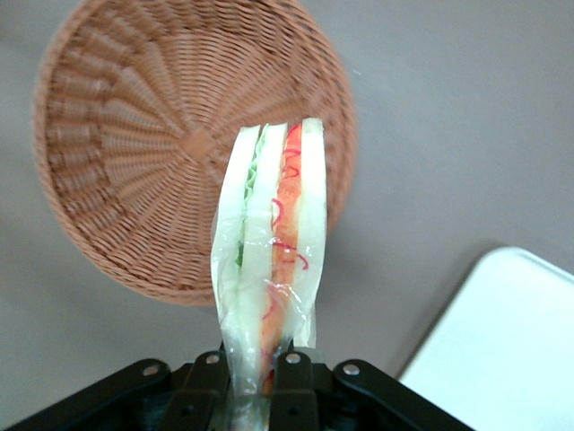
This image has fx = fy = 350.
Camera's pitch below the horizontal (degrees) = 79
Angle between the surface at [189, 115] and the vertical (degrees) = 81
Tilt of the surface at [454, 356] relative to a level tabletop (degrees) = 0
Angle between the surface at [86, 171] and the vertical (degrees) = 34
